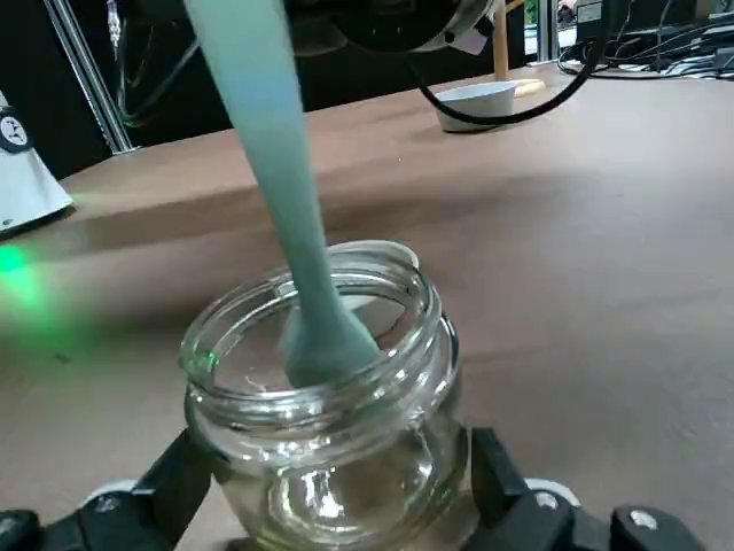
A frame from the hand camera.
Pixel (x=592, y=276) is 0.0 cm above the table.
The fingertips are 1.7 cm off the table.
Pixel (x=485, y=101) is 3.6 cm above the table.
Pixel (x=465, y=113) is 2.6 cm above the table.
